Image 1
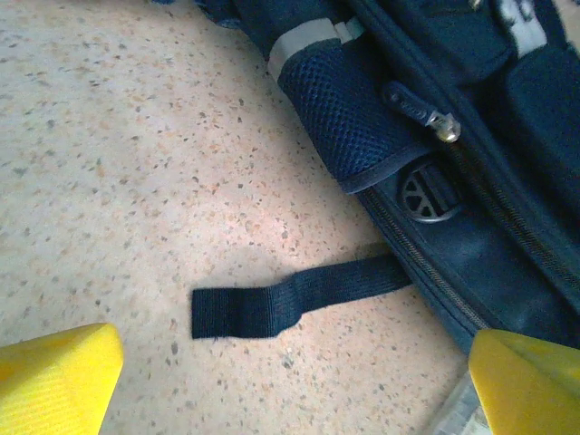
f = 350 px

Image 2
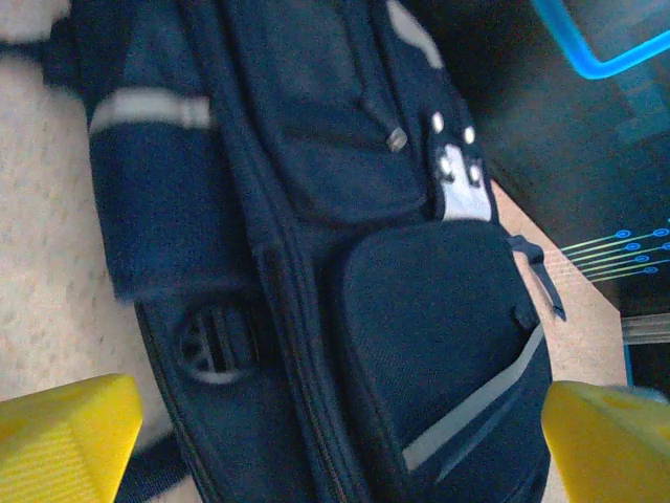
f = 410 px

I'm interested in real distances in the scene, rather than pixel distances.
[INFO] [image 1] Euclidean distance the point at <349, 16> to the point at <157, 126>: 12 cm
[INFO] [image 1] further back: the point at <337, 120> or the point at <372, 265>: the point at <372, 265>
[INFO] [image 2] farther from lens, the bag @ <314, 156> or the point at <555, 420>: the bag @ <314, 156>
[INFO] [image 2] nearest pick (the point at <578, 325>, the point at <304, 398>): the point at <304, 398>
